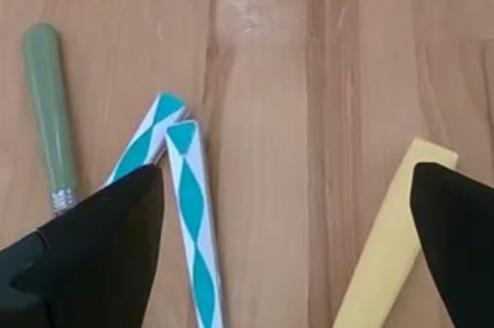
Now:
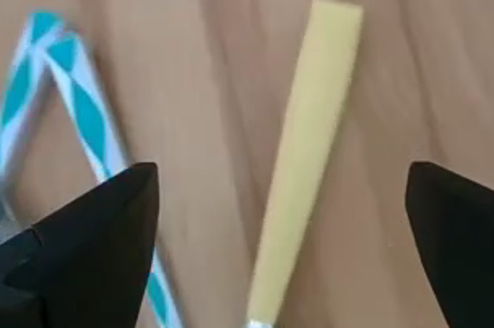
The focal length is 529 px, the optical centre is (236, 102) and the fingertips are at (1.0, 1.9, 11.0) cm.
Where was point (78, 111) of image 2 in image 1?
[182, 190]
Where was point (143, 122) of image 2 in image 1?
[238, 213]
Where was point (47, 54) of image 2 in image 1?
[167, 133]
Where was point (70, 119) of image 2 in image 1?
[174, 195]
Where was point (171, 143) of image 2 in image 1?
[259, 235]
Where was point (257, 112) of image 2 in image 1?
[342, 226]
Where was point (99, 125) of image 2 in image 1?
[199, 207]
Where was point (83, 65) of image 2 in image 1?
[196, 152]
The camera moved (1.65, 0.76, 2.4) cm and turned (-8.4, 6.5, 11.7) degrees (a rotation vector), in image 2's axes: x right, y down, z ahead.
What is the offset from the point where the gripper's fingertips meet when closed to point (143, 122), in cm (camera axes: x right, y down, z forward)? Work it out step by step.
Same point in image 1: (238, 213)
Lens distortion: small
Corrected for the turn = (238, 213) rotated by (8.4, -6.5, -11.7) degrees = (193, 138)
Parallax in x = 193 - 143 = 50 px
Pixels from centre = 193 - 236 = -43 px
Depth = (focal length * move right - pixels from centre * move ahead) / parallax = (529 * 1.65 - (-43) * 2.4) / 50 = (872.85 - (-103.2)) / 50 = 976.05 / 50 = 19.5 cm
Right of the camera = (x - centre x) * depth / focal length = (143 - 236) * 19.5 / 529 = -3.4 cm
Down from the camera = (y - centre y) * depth / focal length = (122 - 102) * 19.5 / 529 = 0.7 cm
From the fingertips = (right, down, depth) - fingertips = (-3.4, 0.7, 19.5) - (1.0, 1.9, 11.0) = (-4.4, -1.2, 8.5) cm
Would the fingertips close on that exact spot? no
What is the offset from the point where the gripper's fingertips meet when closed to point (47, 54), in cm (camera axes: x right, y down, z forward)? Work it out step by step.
Same point in image 1: (167, 133)
Lens distortion: small
Corrected for the turn = (167, 133) rotated by (8.4, -6.5, -11.7) degrees = (105, 75)
Parallax in x = 105 - 47 = 58 px
Pixels from centre = 105 - 236 = -131 px
Depth = (focal length * move right - pixels from centre * move ahead) / parallax = (529 * 1.65 - (-131) * 2.4) / 58 = (872.85 - (-314.4)) / 58 = 1187.25 / 58 = 20.5 cm
Right of the camera = (x - centre x) * depth / focal length = (47 - 236) * 20.5 / 529 = -7.3 cm
Down from the camera = (y - centre y) * depth / focal length = (54 - 102) * 20.5 / 529 = -1.9 cm
From the fingertips = (right, down, depth) - fingertips = (-7.3, -1.9, 20.5) - (1.0, 1.9, 11.0) = (-8.3, -3.8, 9.5) cm
Would the fingertips close on that exact spot? no
